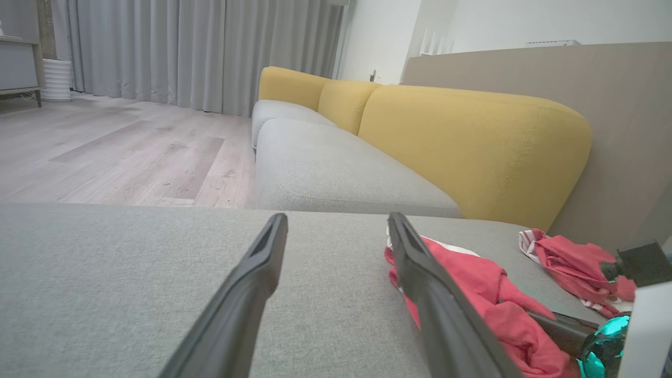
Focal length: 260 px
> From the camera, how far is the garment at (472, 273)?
Roughly 27.5 cm.
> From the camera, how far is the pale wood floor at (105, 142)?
Roughly 152.6 cm.
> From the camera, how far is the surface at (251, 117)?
Roughly 331.4 cm.
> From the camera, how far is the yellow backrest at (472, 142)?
Roughly 79.8 cm.
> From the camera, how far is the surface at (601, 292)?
Roughly 31.3 cm.
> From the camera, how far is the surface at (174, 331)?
Roughly 18.4 cm.
